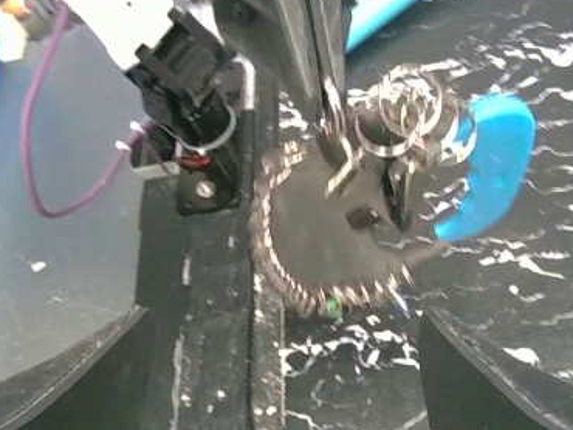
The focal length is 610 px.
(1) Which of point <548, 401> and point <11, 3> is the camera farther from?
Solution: The more distant is point <11, 3>.
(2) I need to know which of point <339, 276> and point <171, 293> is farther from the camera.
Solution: point <171, 293>
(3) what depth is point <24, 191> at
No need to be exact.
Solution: 72 cm, roughly.
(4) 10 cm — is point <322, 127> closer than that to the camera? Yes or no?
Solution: no
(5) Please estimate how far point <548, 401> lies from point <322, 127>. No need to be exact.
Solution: Just about 13 cm.
